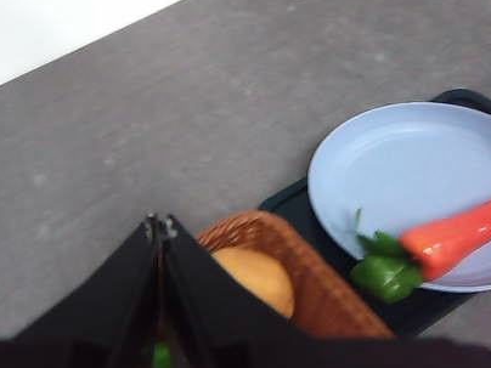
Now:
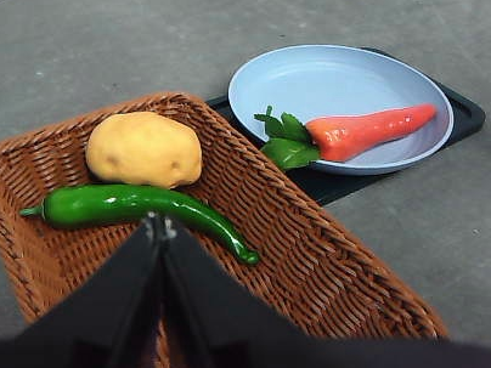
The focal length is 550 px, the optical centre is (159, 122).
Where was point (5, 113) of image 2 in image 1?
[83, 221]
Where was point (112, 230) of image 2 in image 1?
out of view
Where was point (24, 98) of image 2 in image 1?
[99, 199]
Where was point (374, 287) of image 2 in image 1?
out of view
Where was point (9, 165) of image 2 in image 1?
hidden
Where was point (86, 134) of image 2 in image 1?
hidden
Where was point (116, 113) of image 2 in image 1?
hidden
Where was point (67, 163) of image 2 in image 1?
hidden
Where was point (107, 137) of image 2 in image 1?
hidden
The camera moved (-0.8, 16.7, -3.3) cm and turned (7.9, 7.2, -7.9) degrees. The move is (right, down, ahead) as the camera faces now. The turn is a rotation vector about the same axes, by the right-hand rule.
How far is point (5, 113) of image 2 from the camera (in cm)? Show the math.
In image 1: (83, 221)
Lens distortion: small
With the camera's turn undone = (83, 221) rotated by (-7.9, -7.2, 7.9) degrees = (-12, 288)
Parallax in y = 288 - 113 = 175 px
Pixels from centre = 288 - 122 = 166 px
Depth = (focal length * move down - pixels from centre * move ahead) / parallax = (550 * 16.7 - 166 * (-3.3)) / 175 = (9185 - (-547.8)) / 175 = 9732.8 / 175 = 55.6 cm
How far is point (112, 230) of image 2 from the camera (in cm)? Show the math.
In image 1: out of view, so can't triangulate
Estimated depth: about 41.5 cm
